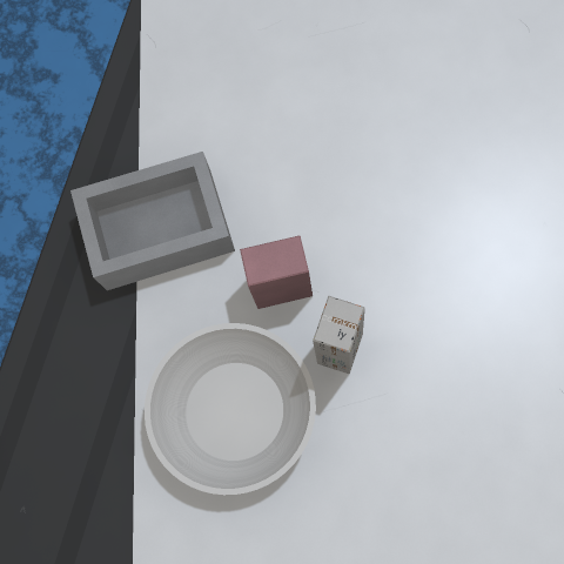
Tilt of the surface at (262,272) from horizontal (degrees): 0°
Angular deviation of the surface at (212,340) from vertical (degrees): 35°
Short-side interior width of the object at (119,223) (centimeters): 4 centimeters
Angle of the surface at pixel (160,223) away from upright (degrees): 90°
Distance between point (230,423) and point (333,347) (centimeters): 10 centimeters
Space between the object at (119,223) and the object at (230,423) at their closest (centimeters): 5 centimeters
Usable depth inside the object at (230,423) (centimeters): 2 centimeters
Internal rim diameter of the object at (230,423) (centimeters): 9 centimeters
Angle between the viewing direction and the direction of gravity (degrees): 16°
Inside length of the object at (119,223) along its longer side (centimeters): 7 centimeters
